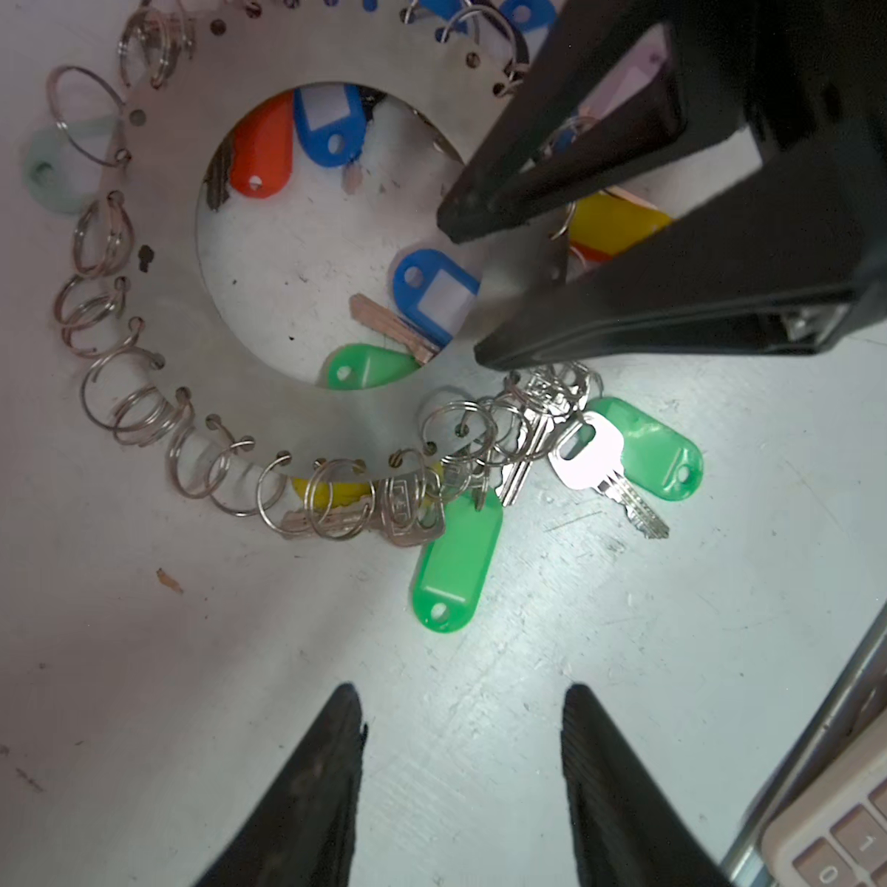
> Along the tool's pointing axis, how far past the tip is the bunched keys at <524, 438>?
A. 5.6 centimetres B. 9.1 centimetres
B
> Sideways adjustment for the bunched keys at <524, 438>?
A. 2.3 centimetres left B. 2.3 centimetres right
B
